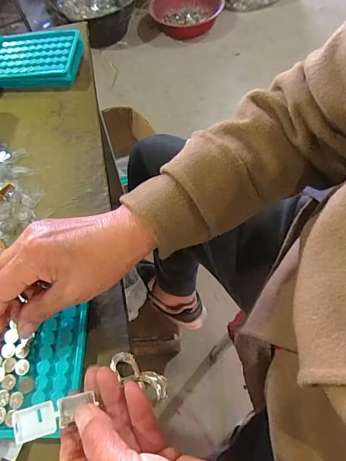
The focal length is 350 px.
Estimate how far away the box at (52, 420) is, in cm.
23.7
